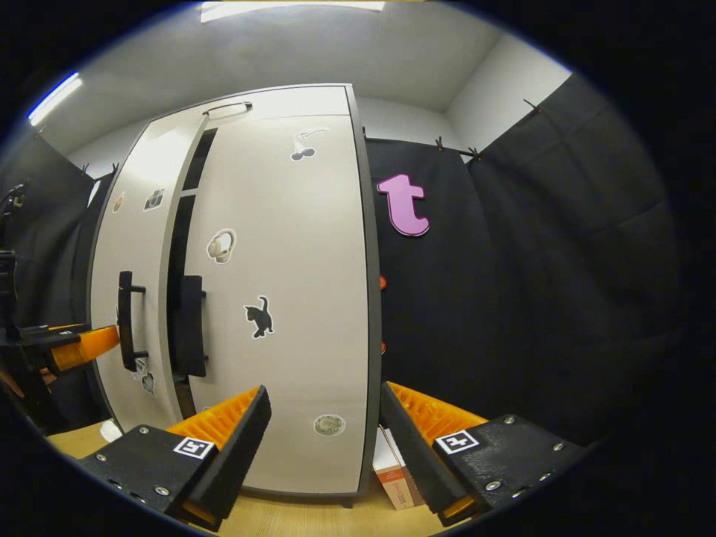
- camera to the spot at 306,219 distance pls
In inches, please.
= 13.4
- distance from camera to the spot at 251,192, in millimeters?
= 339
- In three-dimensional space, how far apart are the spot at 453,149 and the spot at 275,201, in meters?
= 1.171
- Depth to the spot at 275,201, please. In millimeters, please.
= 340
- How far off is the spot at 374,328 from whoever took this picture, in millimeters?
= 321
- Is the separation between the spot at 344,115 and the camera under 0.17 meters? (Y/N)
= N
